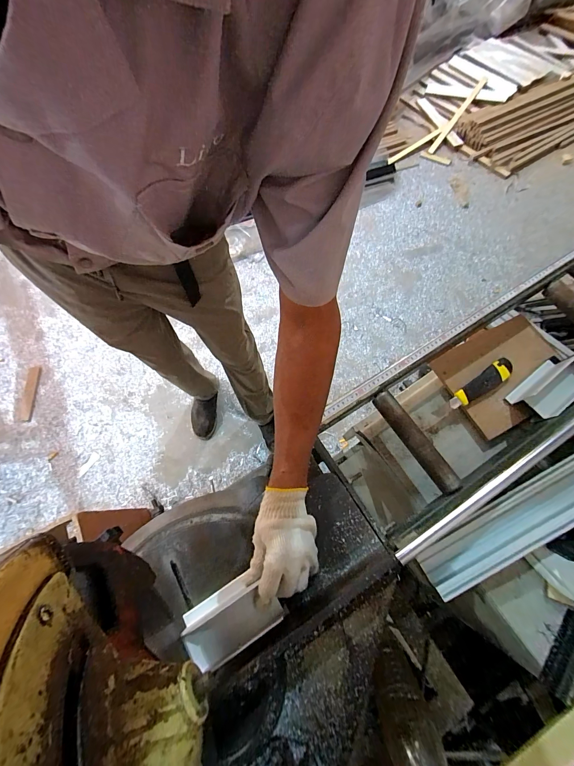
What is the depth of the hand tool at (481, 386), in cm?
60.2
